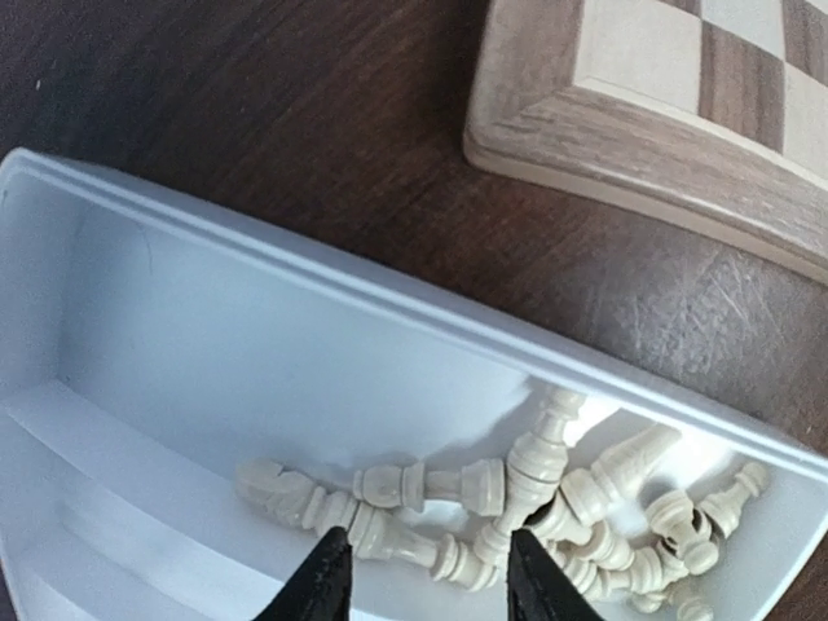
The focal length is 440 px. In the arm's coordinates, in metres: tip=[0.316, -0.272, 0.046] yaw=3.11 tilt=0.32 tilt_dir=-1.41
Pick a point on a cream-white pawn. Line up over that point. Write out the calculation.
Cream-white pawn: pixel (383, 485)
Spot straight below the gripper: (436, 497)
Gap right in the image ≈ -0.016 m
Gap up in the image ≈ 0.001 m
Image right, in the arm's axes = (cos(yaw), sin(yaw)) = (cos(3.11), sin(3.11)) = (-1.000, 0.032)
Image up, in the arm's axes = (-sin(yaw), cos(yaw)) = (-0.032, -1.000)
Move = gap right · image right + gap up · image up = -0.016 · (-1.000, 0.032) + 0.001 · (-0.032, -1.000) = (0.016, -0.002) m
Target = tip + move = (0.316, -0.272) + (0.016, -0.002) = (0.332, -0.274) m
Distance to move = √(0.016² + (-0.002)²) = 0.016 m
Lined up already (within 0.02 m)? 0.016 < 0.02, so yes
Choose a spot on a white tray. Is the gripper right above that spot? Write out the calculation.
White tray: pixel (185, 339)
Spot straight below the gripper: (436, 497)
Gap right in the image ≈ -0.079 m
Gap up in the image ≈ 0.044 m
Image right, in the arm's axes = (cos(yaw), sin(yaw)) = (cos(3.11), sin(3.11)) = (-1.000, 0.032)
Image up, in the arm's axes = (-sin(yaw), cos(yaw)) = (-0.032, -1.000)
Move = gap right · image right + gap up · image up = -0.079 · (-1.000, 0.032) + 0.044 · (-0.032, -1.000) = (0.078, -0.047) m
Target = tip + move = (0.316, -0.272) + (0.078, -0.047) = (0.394, -0.319) m
Distance to move = √(0.078² + (-0.047)²) = 0.091 m
Lined up (within 0.02 m)? 0.091 ≥ 0.02, so no
